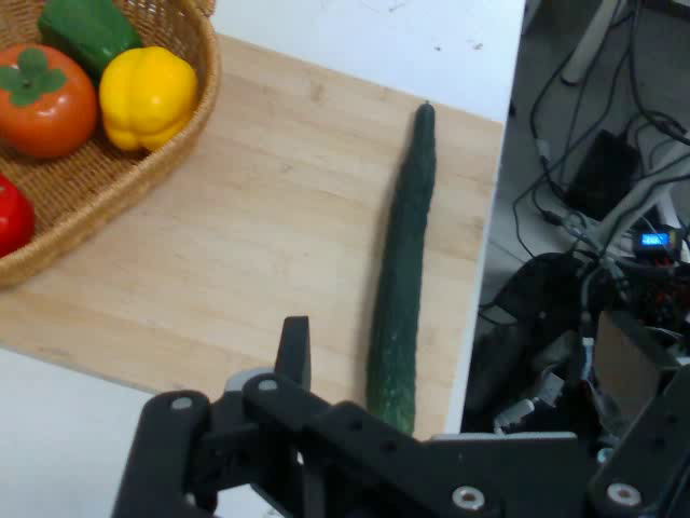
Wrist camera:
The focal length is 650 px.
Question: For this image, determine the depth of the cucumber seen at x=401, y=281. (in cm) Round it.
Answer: Its depth is about 52 cm.

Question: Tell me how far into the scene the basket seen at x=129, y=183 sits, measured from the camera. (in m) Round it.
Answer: It's roughly 0.48 m from the lens.

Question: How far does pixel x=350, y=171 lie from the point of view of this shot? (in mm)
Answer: Estimated at 608 mm.

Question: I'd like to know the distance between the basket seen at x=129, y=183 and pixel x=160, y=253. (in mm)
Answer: Estimated: 81 mm.

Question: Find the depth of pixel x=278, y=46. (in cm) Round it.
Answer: Roughly 67 cm.

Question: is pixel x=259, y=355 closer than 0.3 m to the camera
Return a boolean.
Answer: False

